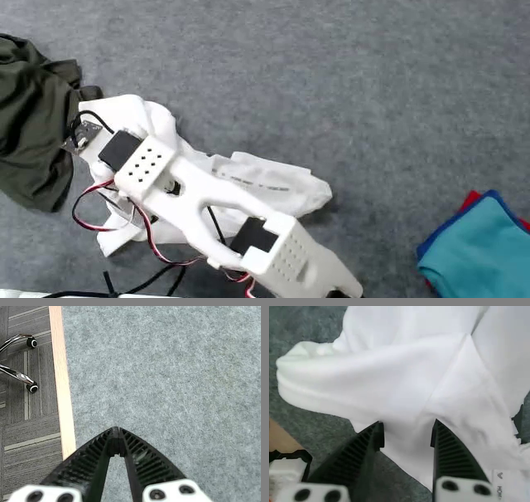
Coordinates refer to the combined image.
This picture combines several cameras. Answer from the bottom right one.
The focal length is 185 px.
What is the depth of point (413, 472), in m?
0.192
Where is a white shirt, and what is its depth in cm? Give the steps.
Position in the image: (403, 375)
Edge pixels: (290, 404), (522, 404)
Size in pixels = 522 - 290 = 232 px
Actual size ≈ 18.4 cm
Distance = focal length * actual size / size in pixels = 185 * 18.4 / 232 = 14.7 cm
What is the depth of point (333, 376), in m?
0.133
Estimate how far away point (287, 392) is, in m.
0.147
